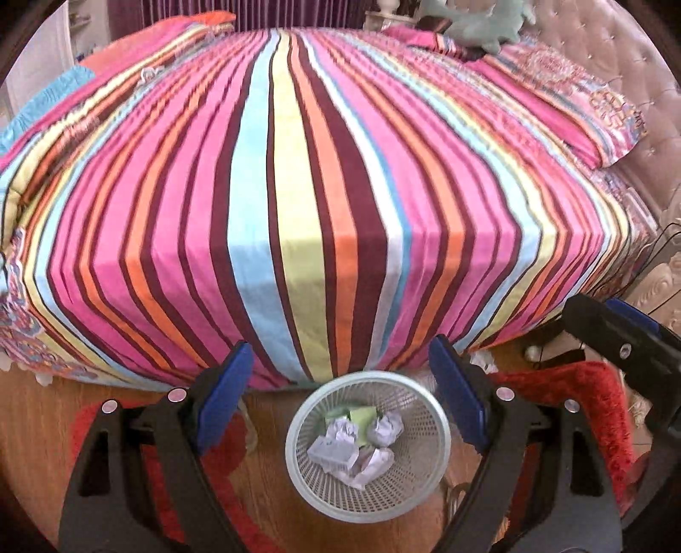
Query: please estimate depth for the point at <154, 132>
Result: 9.3 inches
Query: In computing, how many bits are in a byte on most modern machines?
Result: Eight bits
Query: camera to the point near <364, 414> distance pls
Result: 19.1 inches
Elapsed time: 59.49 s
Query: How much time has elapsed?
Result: The elapsed time is 59.49 s.
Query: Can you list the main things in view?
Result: Bed, striped bedspread, pillows, waste basket, red rug, gripper
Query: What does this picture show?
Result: A black gripper reaches toward a white waste basket holding crumpled trash, on a wooden floor beside a bed with a colorful striped cover.
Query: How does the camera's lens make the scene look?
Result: Curved, with a wide-angle distortion
